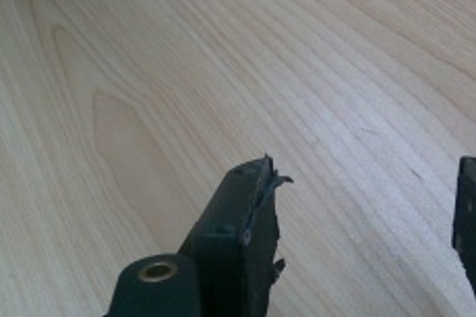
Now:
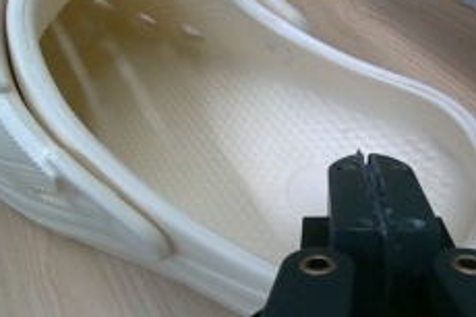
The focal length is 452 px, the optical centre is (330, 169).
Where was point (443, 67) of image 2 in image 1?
out of view
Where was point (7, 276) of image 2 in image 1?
[54, 150]
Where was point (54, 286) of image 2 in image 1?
[104, 157]
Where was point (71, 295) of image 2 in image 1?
[122, 163]
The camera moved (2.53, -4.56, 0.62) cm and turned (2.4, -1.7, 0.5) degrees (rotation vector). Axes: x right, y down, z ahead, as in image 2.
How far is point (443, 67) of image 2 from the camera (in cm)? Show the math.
Match in image 1: out of view, so can't triangulate
Depth by eye ≈ 20.4 cm
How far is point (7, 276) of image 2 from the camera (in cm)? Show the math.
Match in image 1: (54, 150)
Lens distortion: small
Without the rotation = (54, 150) rotated by (-2.4, 1.7, -0.5) degrees = (72, 171)
Parallax in y = 171 − 276 = -105 px
Pixels from centre = 171 − 169 = 2 px
Depth = (focal length × move down − pixels from centre × move ahead) ÷ parallax = (452 × (-4.56) − 2 × 0.62) ÷ (-105) = (-2061.12 − 1.24) ÷ (-105) = -2062.36 ÷ (-105) = 19.6 cm
